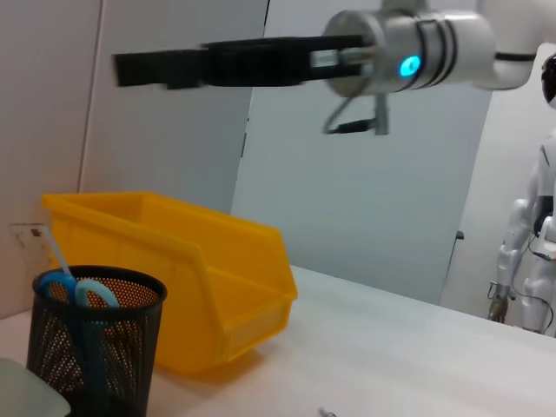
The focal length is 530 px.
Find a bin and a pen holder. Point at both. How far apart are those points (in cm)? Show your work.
Bin: pixel (221, 264), depth ≈ 56.7 cm
Pen holder: pixel (91, 352), depth ≈ 31.6 cm
Offset in the image plane ≈ 5.8 cm
Depth offset = 56.7 − 31.6 = 25.1 cm
Straight-line distance = √(offset in the image plane² + depth offset²) = √(5.8² + 25.1²) = 25.8 cm
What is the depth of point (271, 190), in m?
0.922
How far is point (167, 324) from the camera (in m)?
0.451
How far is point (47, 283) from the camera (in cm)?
33.2
